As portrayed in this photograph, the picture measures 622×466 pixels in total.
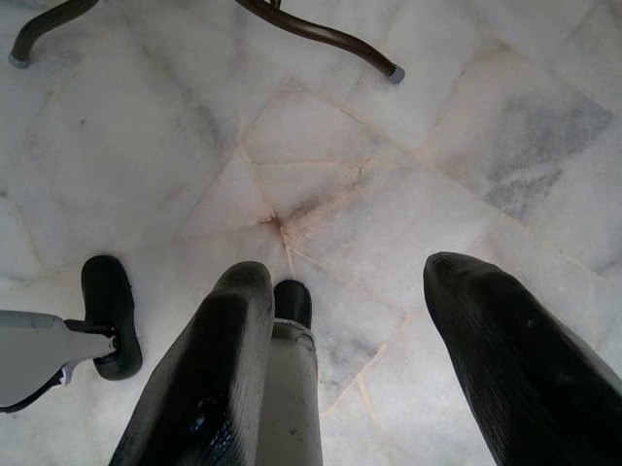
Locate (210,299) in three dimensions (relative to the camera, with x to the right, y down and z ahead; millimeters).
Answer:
(-20, 14, 79)

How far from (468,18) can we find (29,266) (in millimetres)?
854

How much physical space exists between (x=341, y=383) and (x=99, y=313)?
1.296ft

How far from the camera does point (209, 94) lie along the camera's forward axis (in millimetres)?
662

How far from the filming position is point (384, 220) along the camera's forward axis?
0.653m

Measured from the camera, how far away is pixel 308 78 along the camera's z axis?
2.183ft

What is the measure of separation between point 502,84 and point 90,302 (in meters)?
0.767

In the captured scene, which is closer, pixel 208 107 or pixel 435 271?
pixel 435 271

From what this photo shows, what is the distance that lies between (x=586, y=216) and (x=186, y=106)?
0.699 meters

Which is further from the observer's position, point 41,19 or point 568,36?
point 568,36

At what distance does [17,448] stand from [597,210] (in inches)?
40.45

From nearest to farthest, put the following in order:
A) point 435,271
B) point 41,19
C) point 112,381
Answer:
point 435,271 → point 41,19 → point 112,381

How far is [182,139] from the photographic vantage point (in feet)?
2.160

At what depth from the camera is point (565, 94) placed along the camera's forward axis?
0.676m

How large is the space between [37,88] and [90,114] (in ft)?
0.327

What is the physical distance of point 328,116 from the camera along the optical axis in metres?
0.663

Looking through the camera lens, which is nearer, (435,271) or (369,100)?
(435,271)

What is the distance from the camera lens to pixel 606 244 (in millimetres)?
657

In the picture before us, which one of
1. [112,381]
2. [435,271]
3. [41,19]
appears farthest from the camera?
[112,381]

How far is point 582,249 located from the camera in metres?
0.655

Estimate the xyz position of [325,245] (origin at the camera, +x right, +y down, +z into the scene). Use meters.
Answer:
(0.021, 0.024, 0.650)

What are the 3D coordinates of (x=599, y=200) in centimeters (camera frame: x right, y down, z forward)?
(48.4, -5.1, 66.2)

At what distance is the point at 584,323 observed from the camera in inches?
25.47
